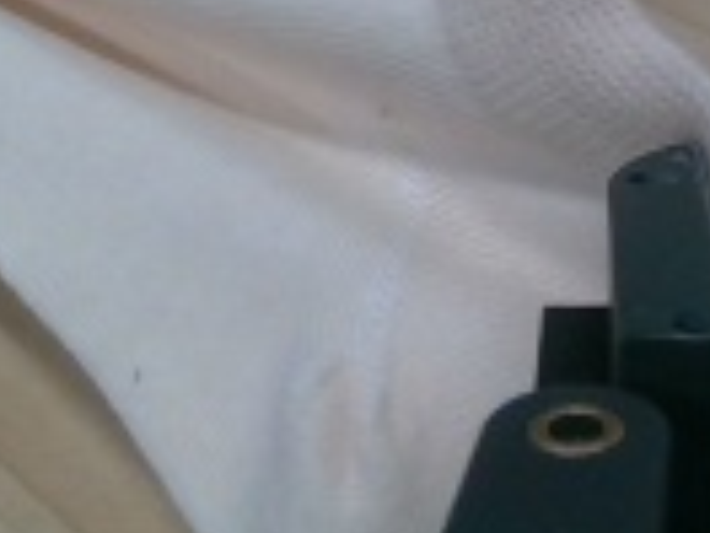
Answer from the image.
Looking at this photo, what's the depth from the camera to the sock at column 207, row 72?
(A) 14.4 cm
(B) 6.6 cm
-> A
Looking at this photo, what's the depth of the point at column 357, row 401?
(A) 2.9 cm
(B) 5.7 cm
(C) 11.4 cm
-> C
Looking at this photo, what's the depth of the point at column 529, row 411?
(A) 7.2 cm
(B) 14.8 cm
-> A
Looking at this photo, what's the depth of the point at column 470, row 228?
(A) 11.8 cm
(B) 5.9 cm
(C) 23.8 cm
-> A
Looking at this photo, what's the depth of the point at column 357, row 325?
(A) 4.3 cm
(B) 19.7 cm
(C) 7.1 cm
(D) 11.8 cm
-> D
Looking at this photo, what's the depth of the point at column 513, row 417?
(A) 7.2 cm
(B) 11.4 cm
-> A
